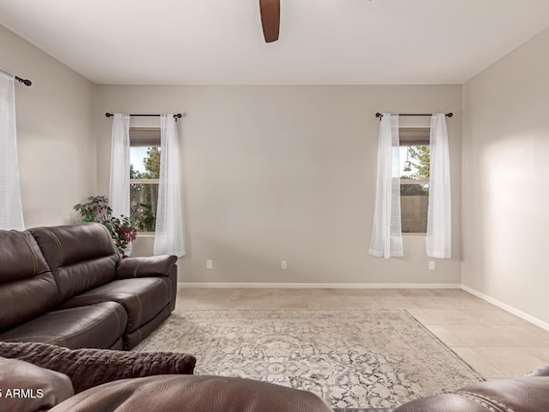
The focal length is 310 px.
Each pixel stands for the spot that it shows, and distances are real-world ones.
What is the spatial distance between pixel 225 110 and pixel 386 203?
2.64 m

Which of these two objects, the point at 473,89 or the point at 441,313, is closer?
the point at 441,313

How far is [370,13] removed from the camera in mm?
2733

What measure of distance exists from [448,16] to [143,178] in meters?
4.17

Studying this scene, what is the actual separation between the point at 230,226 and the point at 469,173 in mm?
3428

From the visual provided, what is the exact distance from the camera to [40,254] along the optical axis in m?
2.39

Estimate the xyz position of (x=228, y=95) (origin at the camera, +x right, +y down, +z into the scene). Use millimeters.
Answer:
(-659, -1596, 4468)

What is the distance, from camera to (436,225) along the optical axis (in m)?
4.23

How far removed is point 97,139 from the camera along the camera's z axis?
4.56m

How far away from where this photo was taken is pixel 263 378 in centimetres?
210

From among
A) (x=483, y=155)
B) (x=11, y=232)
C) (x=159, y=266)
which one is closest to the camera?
(x=11, y=232)

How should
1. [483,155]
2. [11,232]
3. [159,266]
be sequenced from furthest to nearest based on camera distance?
[483,155] → [159,266] → [11,232]

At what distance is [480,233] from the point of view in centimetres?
394

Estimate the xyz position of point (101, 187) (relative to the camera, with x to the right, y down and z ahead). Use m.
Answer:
(-2.51, -0.27, 4.58)

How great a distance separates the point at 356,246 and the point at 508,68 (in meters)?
2.80

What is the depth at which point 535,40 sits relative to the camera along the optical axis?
3.08 meters

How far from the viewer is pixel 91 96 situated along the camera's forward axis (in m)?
4.47

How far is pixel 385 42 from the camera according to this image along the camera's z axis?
3246mm

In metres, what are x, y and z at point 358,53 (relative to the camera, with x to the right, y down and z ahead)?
(0.96, -1.74, 3.49)

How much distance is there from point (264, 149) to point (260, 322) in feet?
7.89

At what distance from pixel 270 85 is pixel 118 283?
10.5ft

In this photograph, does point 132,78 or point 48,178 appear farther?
point 132,78

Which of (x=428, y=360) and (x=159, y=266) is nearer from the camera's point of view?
(x=428, y=360)
